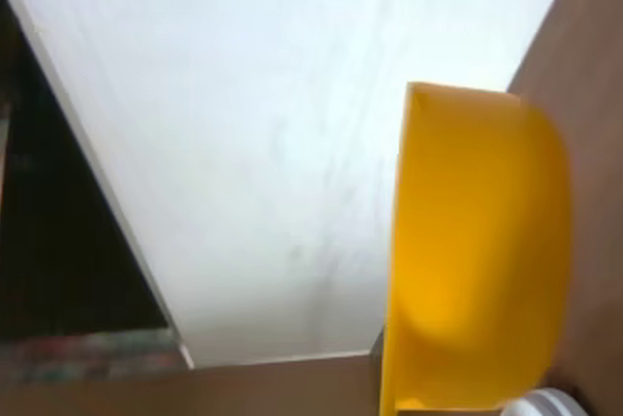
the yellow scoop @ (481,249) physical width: 2.8 cm
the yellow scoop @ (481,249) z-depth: 9.5 cm
